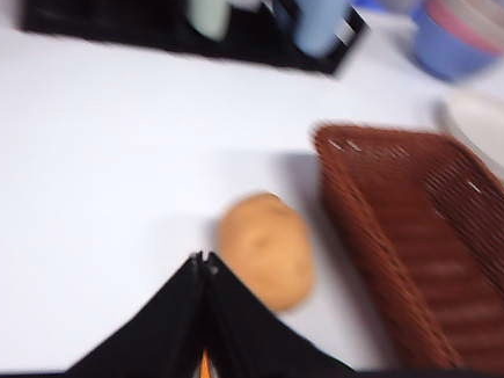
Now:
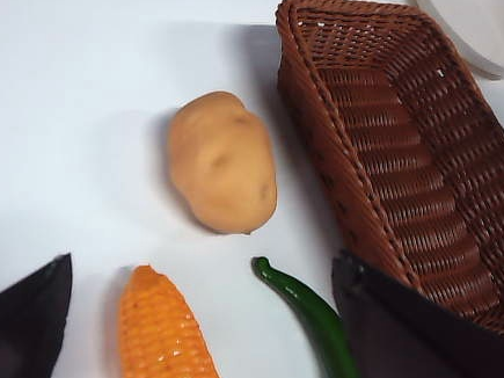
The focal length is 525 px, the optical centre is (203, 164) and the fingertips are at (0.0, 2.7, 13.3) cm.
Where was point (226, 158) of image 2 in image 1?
[266, 240]
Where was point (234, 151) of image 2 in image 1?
[272, 234]
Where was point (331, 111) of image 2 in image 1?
[368, 215]
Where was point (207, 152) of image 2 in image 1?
[250, 236]
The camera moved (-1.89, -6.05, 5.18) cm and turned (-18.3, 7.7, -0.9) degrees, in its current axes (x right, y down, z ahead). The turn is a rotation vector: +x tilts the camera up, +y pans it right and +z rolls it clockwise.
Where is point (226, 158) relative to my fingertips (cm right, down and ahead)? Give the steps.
Match in image 1: (266, 240)
Lens distortion: small
With the camera's turn undone = (266, 240) rotated by (18.3, -7.7, 0.9) degrees = (195, 71)
Shift in y = 71 - 158 = -87 px
Pixels from centre = 71 - 164 = -93 px
Depth = (focal length × move down - pixels from centre × move ahead) / shift = (525 × (-6.05) - (-93) × 5.18) / (-87) = (-3176.25 - (-481.74)) / (-87) = -2694.51 / (-87) = 31.0 cm
Right of the camera = (x - centre x) × depth / focal length = (226 - 203) × 31.0 / 525 = 1.4 cm
Down from the camera = (y - centre y) × depth / focal length = (158 - 164) × 31.0 / 525 = -0.4 cm
From the fingertips = (right, down, depth) - fingertips = (1.4, -0.4, 31.0) - (0.0, 2.7, 13.3) = (1.4, -3.1, 17.7) cm
If I closed now, would that point be between the fingertips? no
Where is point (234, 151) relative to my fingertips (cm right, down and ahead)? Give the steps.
Match in image 1: (272, 234)
Lens distortion: small
With the camera's turn undone = (272, 234) rotated by (18.3, -7.7, 0.9) degrees = (201, 65)
Shift in y = 65 - 151 = -86 px
Pixels from centre = 65 - 164 = -99 px
Depth = (focal length × move down - pixels from centre × move ahead) / shift = (525 × (-6.05) - (-99) × 5.18) / (-86) = (-3176.25 - (-512.82)) / (-86) = -2663.43 / (-86) = 31.0 cm
Right of the camera = (x - centre x) × depth / focal length = (234 - 203) × 31.0 / 525 = 1.8 cm
Down from the camera = (y - centre y) × depth / focal length = (151 - 164) × 31.0 / 525 = -0.8 cm
From the fingertips = (right, down, depth) - fingertips = (1.8, -0.8, 31.0) - (0.0, 2.7, 13.3) = (1.8, -3.5, 17.7) cm
If I closed now, would that point be between the fingertips? no
